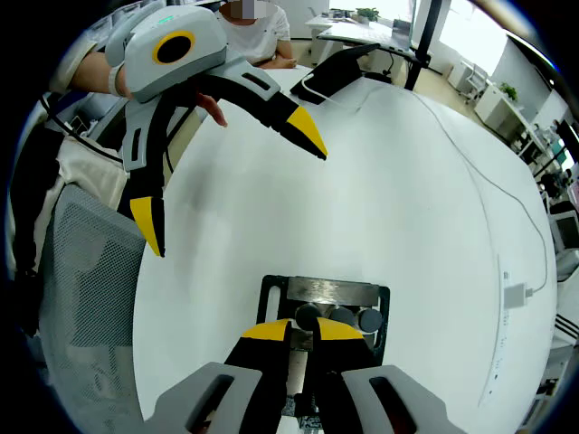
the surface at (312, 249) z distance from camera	20.9 cm
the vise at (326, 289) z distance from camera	15.1 cm
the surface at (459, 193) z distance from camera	24.0 cm
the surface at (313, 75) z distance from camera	24.9 cm
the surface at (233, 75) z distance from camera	11.1 cm
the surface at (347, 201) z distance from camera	23.0 cm
